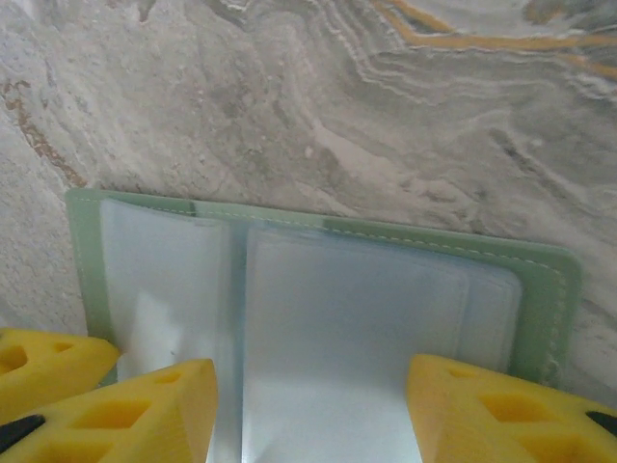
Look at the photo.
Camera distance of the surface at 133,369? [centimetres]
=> 15 cm.
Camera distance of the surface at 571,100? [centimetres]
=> 7 cm.
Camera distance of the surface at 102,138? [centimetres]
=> 14 cm.
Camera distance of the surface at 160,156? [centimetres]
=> 13 cm.
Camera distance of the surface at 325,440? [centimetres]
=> 11 cm.
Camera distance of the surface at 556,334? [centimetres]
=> 8 cm.
